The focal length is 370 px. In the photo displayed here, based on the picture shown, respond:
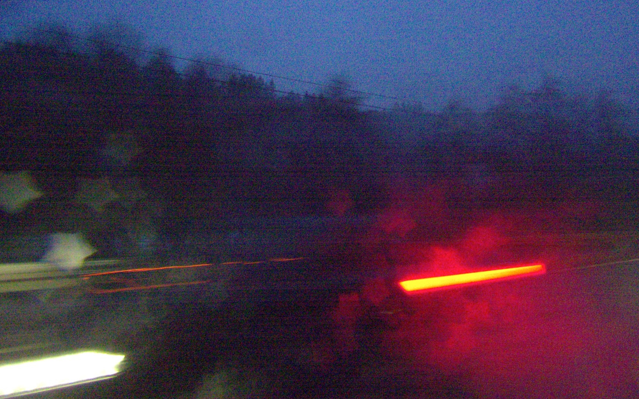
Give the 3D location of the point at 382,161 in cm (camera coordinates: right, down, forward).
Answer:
(441, -255, 2548)

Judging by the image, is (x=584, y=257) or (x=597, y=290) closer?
(x=597, y=290)

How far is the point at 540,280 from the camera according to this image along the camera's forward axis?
141 inches

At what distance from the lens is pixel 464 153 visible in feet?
177

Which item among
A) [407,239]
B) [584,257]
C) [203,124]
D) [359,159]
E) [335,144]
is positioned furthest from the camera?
[203,124]

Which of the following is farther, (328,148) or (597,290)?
(328,148)

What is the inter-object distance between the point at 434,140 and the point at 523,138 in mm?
17071

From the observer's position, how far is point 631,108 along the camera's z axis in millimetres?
45045

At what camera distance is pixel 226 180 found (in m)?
36.0

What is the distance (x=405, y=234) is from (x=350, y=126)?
952 inches

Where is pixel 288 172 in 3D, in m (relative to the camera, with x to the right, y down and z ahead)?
(-2.69, -2.34, 32.58)

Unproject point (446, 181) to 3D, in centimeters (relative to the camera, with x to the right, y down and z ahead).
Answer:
(1355, -184, 3840)

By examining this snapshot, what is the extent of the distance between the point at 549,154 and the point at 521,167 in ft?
8.91

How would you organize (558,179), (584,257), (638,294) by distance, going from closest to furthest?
(638,294) → (584,257) → (558,179)

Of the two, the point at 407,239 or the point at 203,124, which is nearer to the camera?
the point at 407,239

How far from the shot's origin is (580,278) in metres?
6.78

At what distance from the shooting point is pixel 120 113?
26.4m

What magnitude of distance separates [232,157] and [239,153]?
7.54 ft

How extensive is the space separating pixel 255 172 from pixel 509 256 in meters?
32.3

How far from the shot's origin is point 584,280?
6.65 m

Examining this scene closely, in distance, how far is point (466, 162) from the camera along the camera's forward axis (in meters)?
51.5

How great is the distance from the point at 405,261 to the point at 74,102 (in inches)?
1136

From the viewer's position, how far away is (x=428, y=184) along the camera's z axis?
54.4m
